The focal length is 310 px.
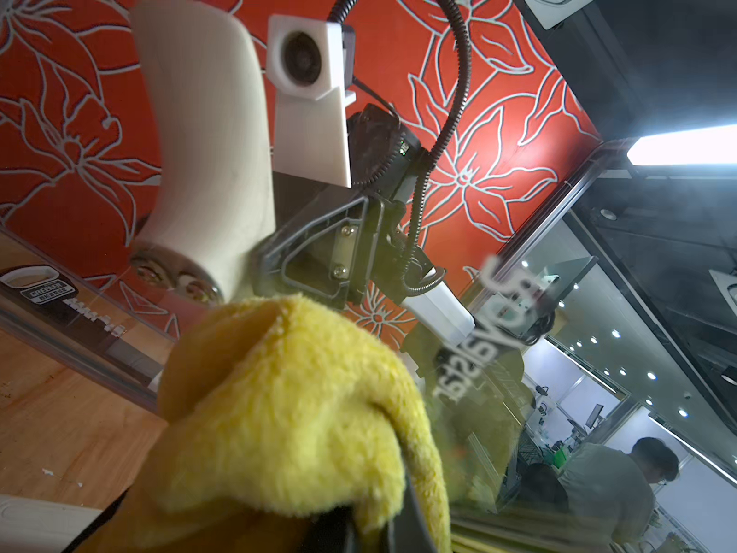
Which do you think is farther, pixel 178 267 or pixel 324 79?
pixel 324 79

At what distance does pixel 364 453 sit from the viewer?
66 mm

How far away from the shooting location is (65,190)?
59.8cm

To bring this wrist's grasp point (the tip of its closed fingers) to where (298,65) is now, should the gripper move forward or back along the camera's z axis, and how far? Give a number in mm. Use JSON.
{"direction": "forward", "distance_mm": 60}

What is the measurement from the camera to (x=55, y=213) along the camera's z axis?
1.991ft

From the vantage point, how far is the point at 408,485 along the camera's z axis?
0.244 ft

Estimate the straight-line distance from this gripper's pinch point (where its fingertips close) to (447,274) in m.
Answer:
0.69

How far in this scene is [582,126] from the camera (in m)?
0.70

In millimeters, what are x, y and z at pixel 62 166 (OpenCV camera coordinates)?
(-586, -198, 586)

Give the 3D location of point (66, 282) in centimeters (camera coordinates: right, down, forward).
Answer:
(-51.5, 0.9, 52.6)

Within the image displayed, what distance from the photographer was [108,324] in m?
0.54

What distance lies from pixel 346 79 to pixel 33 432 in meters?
0.50

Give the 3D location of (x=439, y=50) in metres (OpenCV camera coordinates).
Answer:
(0.144, -0.432, 0.618)

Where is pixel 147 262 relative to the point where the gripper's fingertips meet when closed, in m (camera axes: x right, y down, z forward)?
(-0.077, -0.053, 0.011)

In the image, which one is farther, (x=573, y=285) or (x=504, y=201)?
(x=504, y=201)

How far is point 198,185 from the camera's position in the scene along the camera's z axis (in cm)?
10.0

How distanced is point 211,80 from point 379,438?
10.1 centimetres

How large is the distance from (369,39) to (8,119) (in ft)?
2.23

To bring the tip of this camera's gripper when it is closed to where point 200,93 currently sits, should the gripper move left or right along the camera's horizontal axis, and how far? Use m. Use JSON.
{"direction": "left", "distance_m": 0.050}

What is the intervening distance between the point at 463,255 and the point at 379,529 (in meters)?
0.73

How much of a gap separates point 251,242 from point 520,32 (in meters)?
0.78

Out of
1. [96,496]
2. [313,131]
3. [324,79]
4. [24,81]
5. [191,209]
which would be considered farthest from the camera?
[24,81]

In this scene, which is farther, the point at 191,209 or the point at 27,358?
the point at 27,358

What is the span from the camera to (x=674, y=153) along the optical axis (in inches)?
21.34

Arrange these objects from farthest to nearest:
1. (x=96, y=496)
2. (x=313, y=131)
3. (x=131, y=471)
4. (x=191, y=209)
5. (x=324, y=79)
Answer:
(x=131, y=471) > (x=96, y=496) > (x=313, y=131) > (x=324, y=79) > (x=191, y=209)

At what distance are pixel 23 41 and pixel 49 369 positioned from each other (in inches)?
21.11

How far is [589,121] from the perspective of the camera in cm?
69.9
